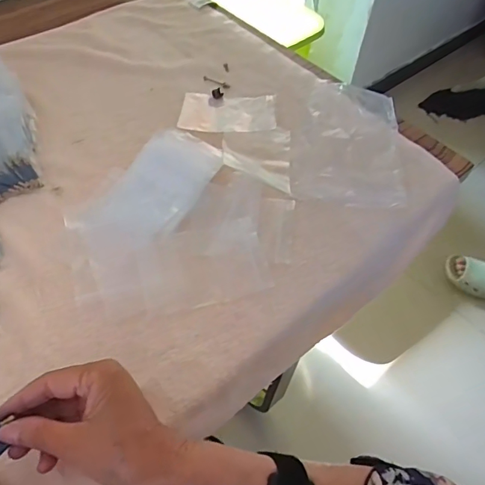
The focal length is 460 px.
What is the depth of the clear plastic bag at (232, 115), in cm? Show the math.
Edges: (179, 114), (275, 117)
Real span ≈ 12.0 cm
Span in pixels = sqrt((275 - 179)^2 + (117 - 114)^2) = 96 px
Distance from the camera = focal length * real span / span in pixels = 460 * 12.0 / 96 = 57.5 cm
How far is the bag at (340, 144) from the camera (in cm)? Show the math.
Edges: (347, 84), (347, 206)
Real span ≈ 14.1 cm
Span in pixels = 206 - 84 = 122 px
Distance from the camera = focal length * real span / span in pixels = 460 * 14.1 / 122 = 53.2 cm
